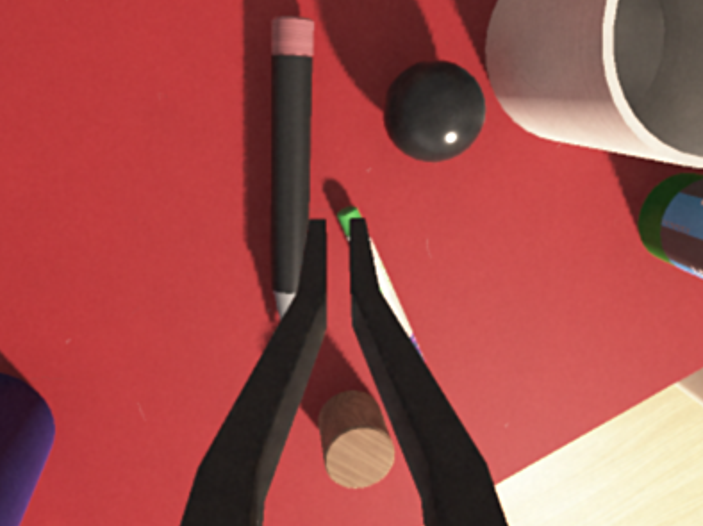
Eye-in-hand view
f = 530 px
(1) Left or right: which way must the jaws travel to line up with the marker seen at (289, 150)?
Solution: For alignment with the marker seen at (289, 150), the direction of travel is left.
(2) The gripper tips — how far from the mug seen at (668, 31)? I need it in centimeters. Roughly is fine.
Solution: Straight-line range from the fingertips to the mug seen at (668, 31): 19 cm.
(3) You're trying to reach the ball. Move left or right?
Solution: The ball lies to the gripper's right.
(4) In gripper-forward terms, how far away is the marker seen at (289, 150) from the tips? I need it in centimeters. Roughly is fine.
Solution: The approach depth from the fingertips to the marker seen at (289, 150) is about 8 cm.
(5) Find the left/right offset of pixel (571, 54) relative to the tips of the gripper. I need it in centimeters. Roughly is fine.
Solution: Relative to the jaws, the side-to-side position of pixel (571, 54) is 7 cm to the right.
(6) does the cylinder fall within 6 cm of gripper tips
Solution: No.
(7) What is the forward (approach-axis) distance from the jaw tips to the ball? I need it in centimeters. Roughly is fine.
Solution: In the pointing direction, the distance still to close between the jaws and the ball is 7 cm.
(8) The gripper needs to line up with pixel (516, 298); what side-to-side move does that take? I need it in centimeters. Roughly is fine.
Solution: Lining my fingers up with pixel (516, 298) takes a sideways move of 9 cm to the right.
